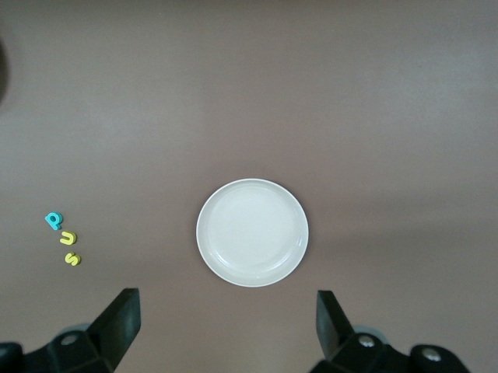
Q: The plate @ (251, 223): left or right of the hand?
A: Right
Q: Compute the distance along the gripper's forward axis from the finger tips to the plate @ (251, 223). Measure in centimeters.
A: Around 38.1 centimeters
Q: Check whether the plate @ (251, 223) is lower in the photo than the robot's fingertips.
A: No
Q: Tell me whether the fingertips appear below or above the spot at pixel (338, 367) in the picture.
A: Above
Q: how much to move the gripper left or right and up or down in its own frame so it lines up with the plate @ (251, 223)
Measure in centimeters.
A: Right 1.6 centimeters; down 4.9 centimeters
